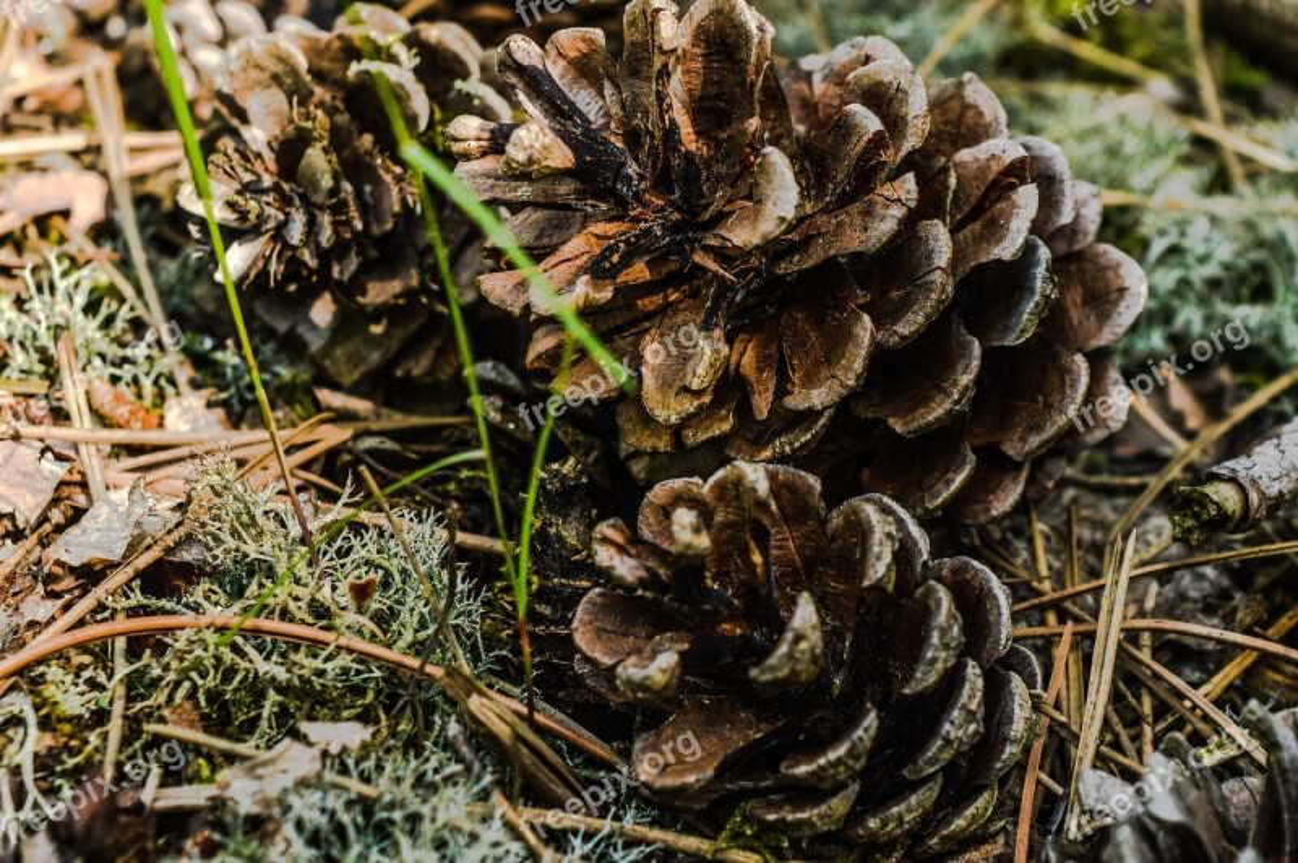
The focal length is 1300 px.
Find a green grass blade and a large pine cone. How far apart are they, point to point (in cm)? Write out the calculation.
Green grass blade: pixel (456, 317), depth ~ 12.9 cm
Large pine cone: pixel (810, 664), depth ~ 12.2 cm
Gap in the image plane ~ 4.8 cm
Depth gap = 12.9 - 12.2 = 0.7 cm
Straight-line distance = sqrt(gap in the image plane**2 + depth gap**2) = sqrt(4.8**2 + 0.7**2) = 4.9 cm
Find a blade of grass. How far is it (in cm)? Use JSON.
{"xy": [565, 315], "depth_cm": 11.6}
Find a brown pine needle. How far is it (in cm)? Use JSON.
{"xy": [1100, 669], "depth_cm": 15.1}
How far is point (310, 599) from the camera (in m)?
0.14
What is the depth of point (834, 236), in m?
0.14
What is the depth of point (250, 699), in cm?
13.7
